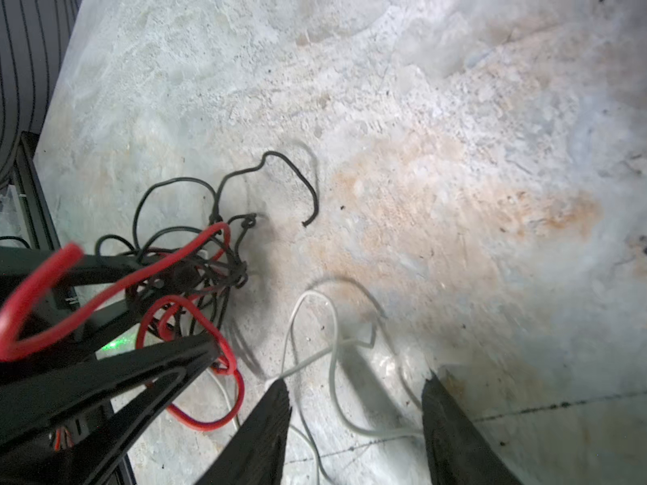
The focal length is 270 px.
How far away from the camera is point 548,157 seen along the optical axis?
0.076 metres

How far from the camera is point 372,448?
0.106 metres

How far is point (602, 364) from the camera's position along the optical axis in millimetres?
67

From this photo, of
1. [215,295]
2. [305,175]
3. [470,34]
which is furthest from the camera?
[215,295]

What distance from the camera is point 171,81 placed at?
0.661 feet

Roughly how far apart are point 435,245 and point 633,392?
0.063m

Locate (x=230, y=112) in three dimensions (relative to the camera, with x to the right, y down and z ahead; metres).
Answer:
(-0.053, -0.070, 0.163)

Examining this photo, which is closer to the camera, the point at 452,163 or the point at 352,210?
the point at 452,163

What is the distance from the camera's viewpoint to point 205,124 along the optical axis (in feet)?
0.579

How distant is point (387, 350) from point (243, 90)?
0.484ft

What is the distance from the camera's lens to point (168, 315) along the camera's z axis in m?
0.133

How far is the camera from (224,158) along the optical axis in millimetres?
165

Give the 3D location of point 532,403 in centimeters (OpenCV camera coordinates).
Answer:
(6.3, 4.6, 7.6)

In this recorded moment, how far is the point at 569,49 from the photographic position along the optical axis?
0.074 metres

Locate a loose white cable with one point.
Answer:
(335, 336)

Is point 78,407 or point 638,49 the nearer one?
point 638,49

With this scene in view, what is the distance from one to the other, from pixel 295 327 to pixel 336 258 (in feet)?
0.123

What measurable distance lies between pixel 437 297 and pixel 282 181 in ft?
0.289
